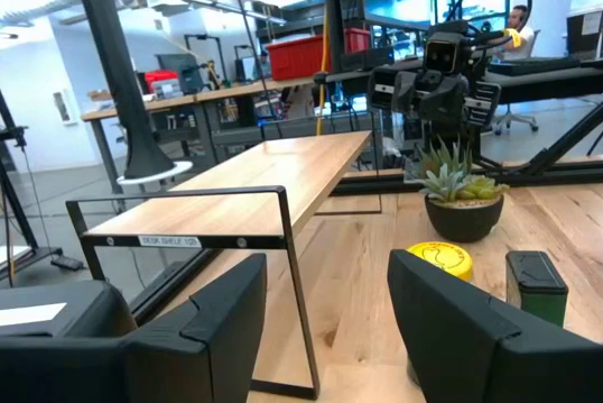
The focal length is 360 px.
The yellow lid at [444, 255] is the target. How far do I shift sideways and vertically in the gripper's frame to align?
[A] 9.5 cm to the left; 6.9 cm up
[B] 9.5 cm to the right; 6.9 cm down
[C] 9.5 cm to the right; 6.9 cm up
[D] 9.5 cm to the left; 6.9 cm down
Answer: B
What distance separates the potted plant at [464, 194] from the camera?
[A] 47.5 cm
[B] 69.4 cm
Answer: A
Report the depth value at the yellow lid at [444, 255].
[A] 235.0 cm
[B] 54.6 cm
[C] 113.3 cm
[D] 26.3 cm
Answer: D
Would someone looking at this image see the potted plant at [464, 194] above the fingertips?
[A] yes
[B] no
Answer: A
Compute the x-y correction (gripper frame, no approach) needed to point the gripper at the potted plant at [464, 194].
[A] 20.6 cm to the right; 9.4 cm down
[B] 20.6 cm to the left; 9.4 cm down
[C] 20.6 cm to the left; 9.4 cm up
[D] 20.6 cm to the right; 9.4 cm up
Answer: A
